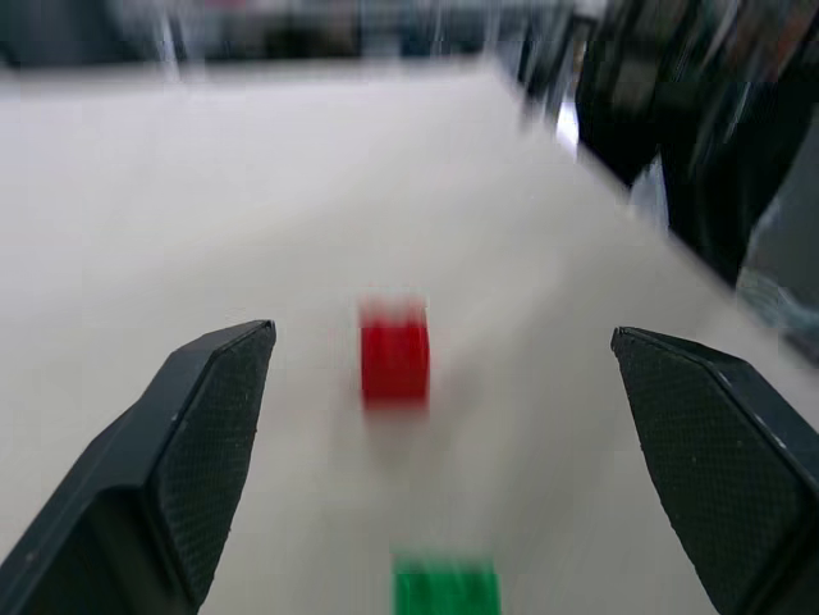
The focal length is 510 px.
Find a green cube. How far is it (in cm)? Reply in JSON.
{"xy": [444, 590], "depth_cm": 14.3}
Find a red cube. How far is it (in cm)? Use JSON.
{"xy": [394, 356], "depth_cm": 22.1}
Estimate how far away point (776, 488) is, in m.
0.061
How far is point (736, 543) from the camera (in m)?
0.066
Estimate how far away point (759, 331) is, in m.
0.287
